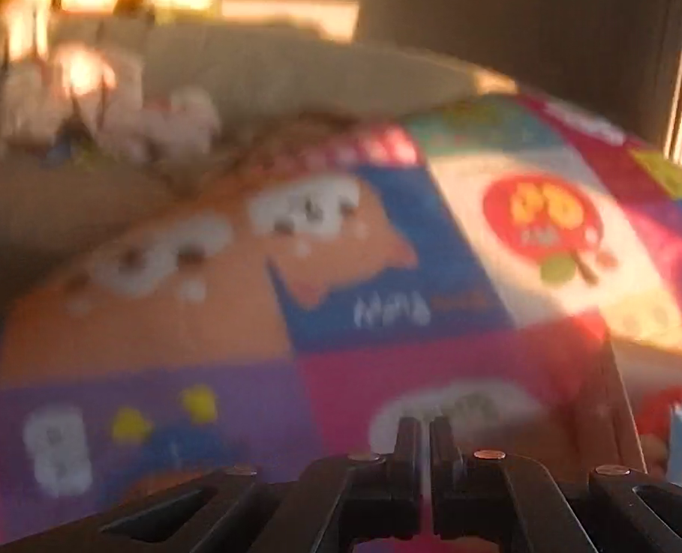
pixel of the play mat: column 193, row 339
sensor-to-surface at column 403, row 509 distance: 0.09 metres
